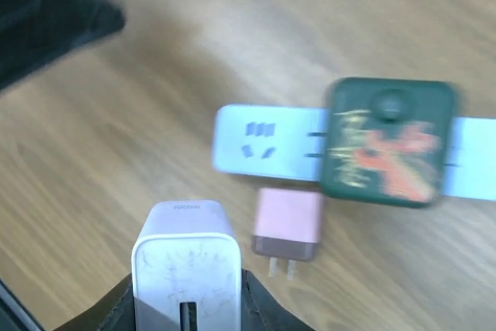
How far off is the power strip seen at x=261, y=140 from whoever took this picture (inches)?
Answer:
Approx. 10.3 inches
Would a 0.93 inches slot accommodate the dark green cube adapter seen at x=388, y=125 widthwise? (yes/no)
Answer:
No
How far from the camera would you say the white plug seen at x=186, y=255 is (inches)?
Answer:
Approx. 4.7 inches
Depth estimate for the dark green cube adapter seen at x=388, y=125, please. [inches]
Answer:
Approx. 7.2 inches
